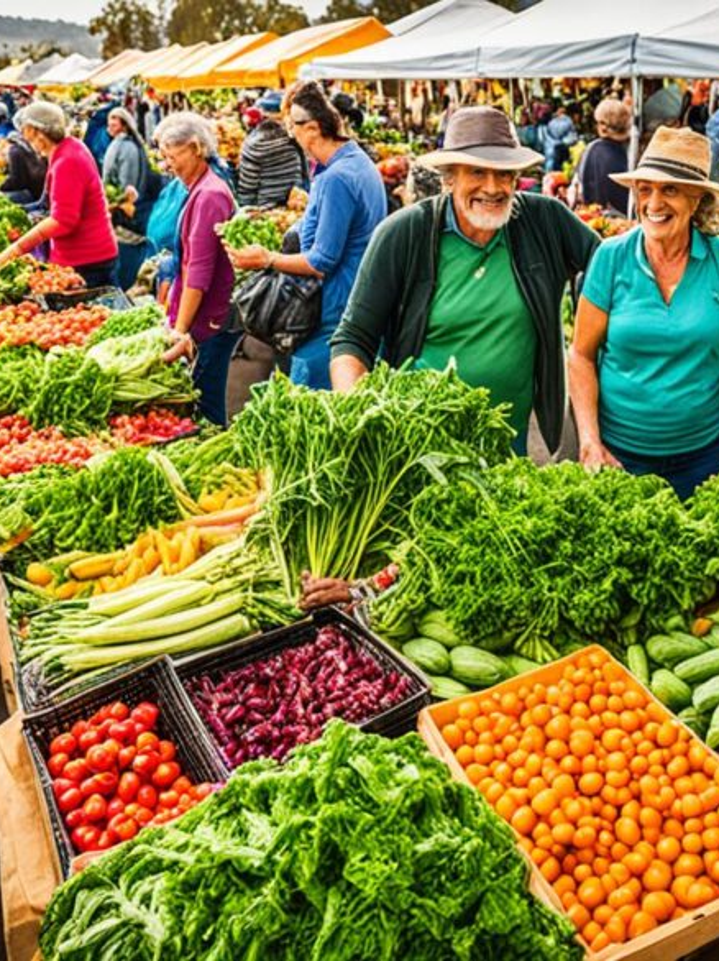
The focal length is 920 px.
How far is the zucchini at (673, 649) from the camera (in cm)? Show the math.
Edge pixels: (646, 654), (706, 644)
Actual size ≈ 18.2 cm
Apparent size = √((706 - 646)² + (654 - 644)²) = 61 px
Depth = focal length × actual size / apparent size = 920 × 18.2 / 61 = 274.5 cm
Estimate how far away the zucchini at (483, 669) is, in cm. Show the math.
Edge pixels: (449, 655), (508, 677)
Actual size ≈ 18.5 cm
Apparent size = √((508 - 449)² + (677 - 655)²) = 63 px
Depth = focal length × actual size / apparent size = 920 × 18.5 / 63 = 270.2 cm
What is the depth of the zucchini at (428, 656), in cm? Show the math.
Edge pixels: (405, 641), (449, 671)
Actual size ≈ 16.0 cm
Apparent size = √((449 - 405)² + (671 - 641)²) = 53 px
Depth = focal length × actual size / apparent size = 920 × 16.0 / 53 = 277.7 cm
